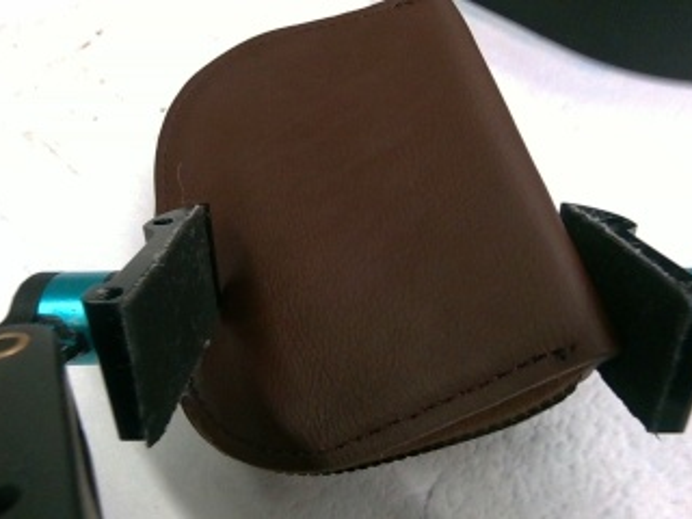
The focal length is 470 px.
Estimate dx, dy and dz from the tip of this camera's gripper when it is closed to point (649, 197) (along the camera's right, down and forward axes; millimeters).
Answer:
(76, -24, 19)

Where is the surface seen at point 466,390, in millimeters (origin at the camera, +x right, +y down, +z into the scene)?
(19, 21, 74)

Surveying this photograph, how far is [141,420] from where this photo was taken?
67 millimetres

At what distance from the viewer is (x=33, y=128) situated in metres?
0.15

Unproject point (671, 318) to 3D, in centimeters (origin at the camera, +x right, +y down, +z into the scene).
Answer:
(4.9, 0.9, 7.0)

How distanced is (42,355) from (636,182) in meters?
0.15

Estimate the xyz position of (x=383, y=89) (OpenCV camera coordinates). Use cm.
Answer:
(0.8, -3.5, 9.6)

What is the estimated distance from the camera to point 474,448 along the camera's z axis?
104 millimetres

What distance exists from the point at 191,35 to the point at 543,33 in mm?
123

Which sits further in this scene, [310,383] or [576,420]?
[576,420]

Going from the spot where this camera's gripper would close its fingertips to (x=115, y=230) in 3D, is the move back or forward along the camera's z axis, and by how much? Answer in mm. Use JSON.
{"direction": "forward", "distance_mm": 20}

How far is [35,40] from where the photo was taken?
170mm

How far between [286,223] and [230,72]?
0.05 m

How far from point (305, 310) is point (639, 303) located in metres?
0.06

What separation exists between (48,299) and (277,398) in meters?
0.04

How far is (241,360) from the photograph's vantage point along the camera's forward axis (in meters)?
0.09

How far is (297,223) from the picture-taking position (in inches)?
3.81

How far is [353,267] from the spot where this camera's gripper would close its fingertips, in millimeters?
25

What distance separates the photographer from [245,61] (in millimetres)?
121

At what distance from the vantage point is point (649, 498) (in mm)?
98

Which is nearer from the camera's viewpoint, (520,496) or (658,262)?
(658,262)

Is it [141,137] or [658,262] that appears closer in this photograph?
[658,262]

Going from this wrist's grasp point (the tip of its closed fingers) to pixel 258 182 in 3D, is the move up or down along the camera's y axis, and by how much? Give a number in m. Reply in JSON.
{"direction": "up", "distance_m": 0.023}

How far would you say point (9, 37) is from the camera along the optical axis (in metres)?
0.17

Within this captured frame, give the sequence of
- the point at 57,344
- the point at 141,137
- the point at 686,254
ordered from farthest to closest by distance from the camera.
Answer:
the point at 141,137, the point at 686,254, the point at 57,344

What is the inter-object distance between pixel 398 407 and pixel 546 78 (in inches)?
4.98

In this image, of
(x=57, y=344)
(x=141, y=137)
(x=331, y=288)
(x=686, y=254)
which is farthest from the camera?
(x=141, y=137)
